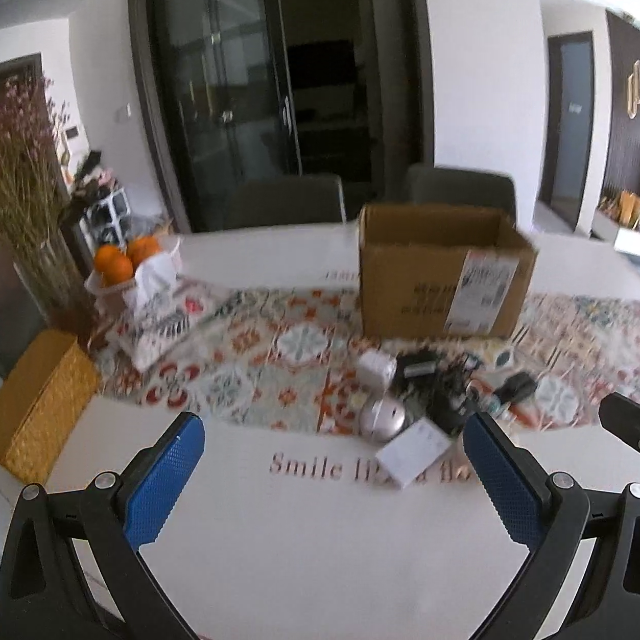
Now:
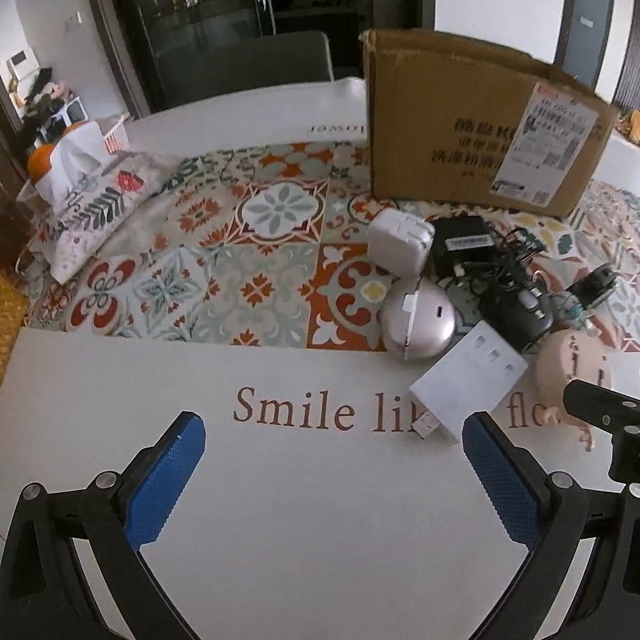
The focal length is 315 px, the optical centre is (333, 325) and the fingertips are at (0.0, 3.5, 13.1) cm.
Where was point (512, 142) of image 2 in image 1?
[455, 294]
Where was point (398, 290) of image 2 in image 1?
[371, 401]
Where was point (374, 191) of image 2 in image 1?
[365, 332]
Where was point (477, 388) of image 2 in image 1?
[417, 456]
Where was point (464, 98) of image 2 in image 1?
[418, 272]
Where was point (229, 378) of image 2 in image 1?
[268, 447]
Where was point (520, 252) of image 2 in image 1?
[462, 370]
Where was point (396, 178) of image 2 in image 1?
[379, 324]
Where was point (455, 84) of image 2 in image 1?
[411, 265]
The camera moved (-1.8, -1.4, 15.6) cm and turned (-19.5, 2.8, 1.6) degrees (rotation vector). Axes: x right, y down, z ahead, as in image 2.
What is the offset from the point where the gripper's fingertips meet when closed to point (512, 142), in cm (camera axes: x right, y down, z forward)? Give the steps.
Same point in image 1: (455, 294)
Lens distortion: too large to triangulate
Depth by eye: about 20.9 cm
Right of the camera: about 15.8 cm
Down from the camera: about -16.2 cm
Offset = (right, down, depth) - fingertips = (15.8, -16.2, 20.9) - (0.0, 3.5, 13.1) = (15.8, -19.7, 7.8) cm
Would the fingertips close on that exact spot? no
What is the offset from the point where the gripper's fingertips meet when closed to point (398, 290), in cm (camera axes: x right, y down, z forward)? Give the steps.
Same point in image 1: (371, 401)
Lens distortion: small
Corrected for the turn = (371, 401) rotated by (19.5, -2.8, -1.6) degrees = (355, 291)
Shift in x = 355 - 398 = -43 px
Pixels from centre = 355 - 333 = 22 px
Depth = (focal length * move right - pixels from centre * move ahead) / shift = (315 * (-1.8) - 22 * 15.6) / (-43) = (-567 - 343.2) / (-43) = -910.2 / (-43) = 21.2 cm
Right of the camera = (x - centre x) * depth / focal length = (398 - 333) * 21.2 / 315 = 4.4 cm
Down from the camera = (y - centre y) * depth / focal length = (290 - 325) * 21.2 / 315 = -2.4 cm
Offset = (right, down, depth) - fingertips = (4.4, -2.4, 21.2) - (0.0, 3.5, 13.1) = (4.4, -5.9, 8.1) cm
Would the fingertips close on that exact spot? no
